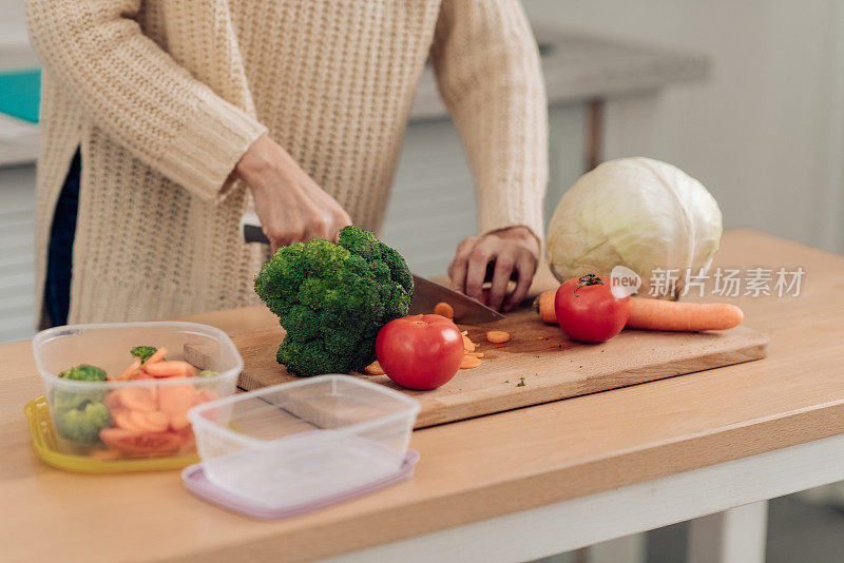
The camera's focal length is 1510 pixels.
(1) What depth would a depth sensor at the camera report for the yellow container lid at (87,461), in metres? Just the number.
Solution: 1.2
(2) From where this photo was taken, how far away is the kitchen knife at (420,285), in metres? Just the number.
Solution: 1.5
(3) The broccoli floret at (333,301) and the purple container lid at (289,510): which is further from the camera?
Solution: broccoli floret
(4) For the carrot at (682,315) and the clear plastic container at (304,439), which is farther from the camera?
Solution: carrot
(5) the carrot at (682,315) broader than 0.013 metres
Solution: yep
